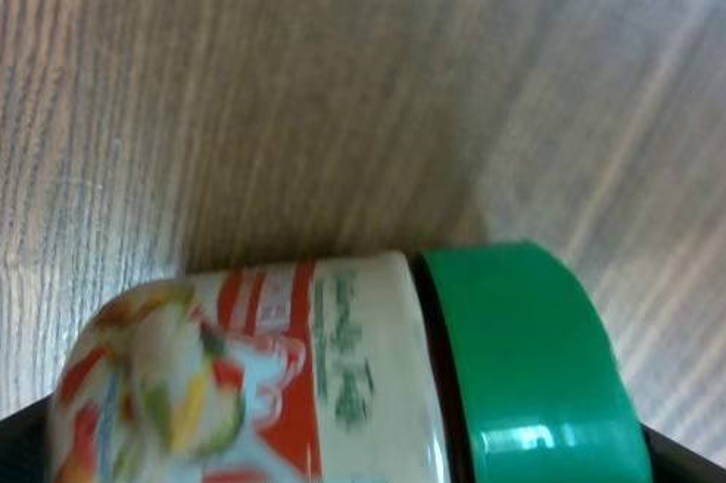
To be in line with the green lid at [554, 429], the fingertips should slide 3 centimetres right.
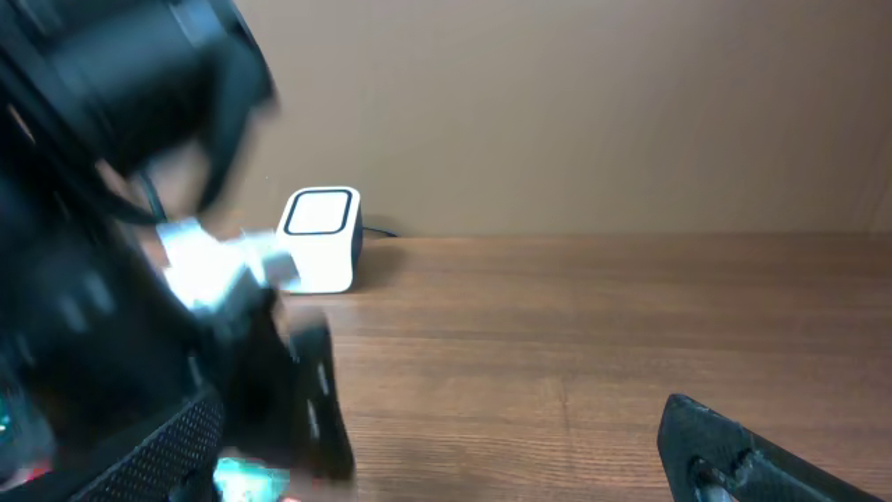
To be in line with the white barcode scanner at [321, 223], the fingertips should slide 14 centimetres left.
